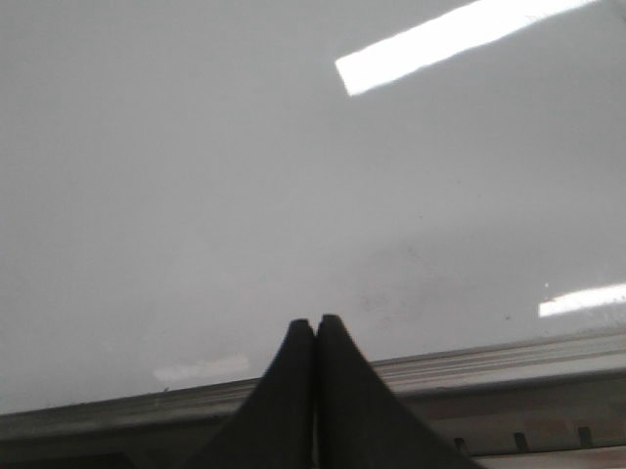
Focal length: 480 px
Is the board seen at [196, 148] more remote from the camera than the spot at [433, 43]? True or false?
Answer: True.
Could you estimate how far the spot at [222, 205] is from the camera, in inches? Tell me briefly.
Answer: The camera sees the spot at [222, 205] at a depth of 12.1 in.
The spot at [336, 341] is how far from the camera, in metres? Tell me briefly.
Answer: From where the picture was taken, the spot at [336, 341] is about 0.099 m away.
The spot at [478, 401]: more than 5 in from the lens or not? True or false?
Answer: True.
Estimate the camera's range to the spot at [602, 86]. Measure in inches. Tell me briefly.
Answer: Looking through the camera, the spot at [602, 86] is about 8.9 in away.
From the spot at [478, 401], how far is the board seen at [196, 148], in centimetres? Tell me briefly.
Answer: The distance separating the spot at [478, 401] and the board seen at [196, 148] is roughly 22.7 cm.
